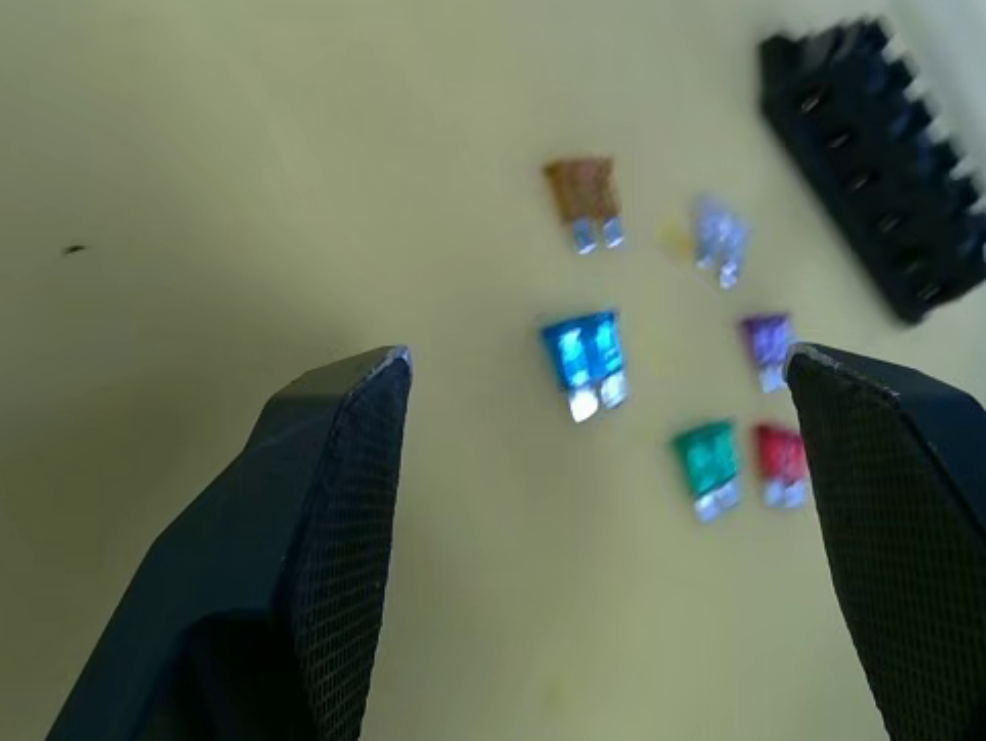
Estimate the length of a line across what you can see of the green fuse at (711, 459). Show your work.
Physical size ≈ 1.8 cm
Edges: (700, 426), (728, 508)
Size in the image = √((728 − 700)² + (508 − 426)²) = 87 px
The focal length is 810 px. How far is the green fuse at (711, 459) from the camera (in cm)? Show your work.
Depth = focal length × physical size / size in the image = 810 × 1.8 / 87 = 16.8 cm
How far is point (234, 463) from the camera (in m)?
0.067
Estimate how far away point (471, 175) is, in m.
0.143
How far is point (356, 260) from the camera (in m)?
0.119
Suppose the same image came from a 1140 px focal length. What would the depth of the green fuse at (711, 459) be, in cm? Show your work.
Depth = focal length × physical size / size in the image = 1140 × 1.8 / 87 = 23.6 cm
